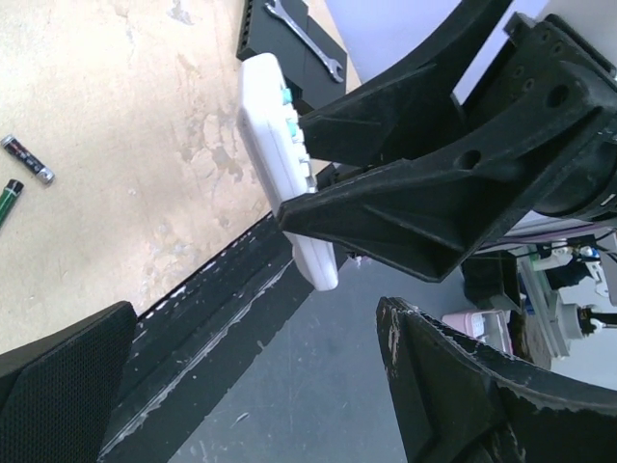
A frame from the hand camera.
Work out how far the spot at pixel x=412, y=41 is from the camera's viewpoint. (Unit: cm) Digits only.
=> 74.0
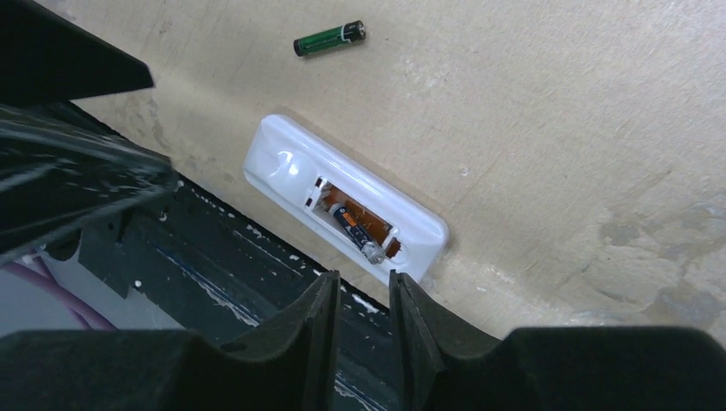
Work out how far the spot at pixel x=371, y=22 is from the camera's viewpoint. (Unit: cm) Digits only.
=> 20.6
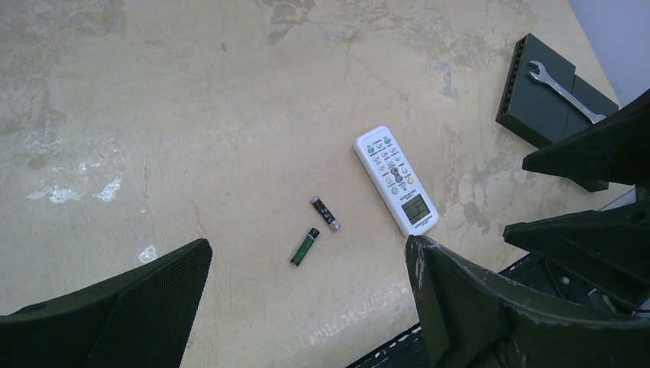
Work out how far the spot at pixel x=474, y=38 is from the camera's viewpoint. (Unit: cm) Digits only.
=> 49.8
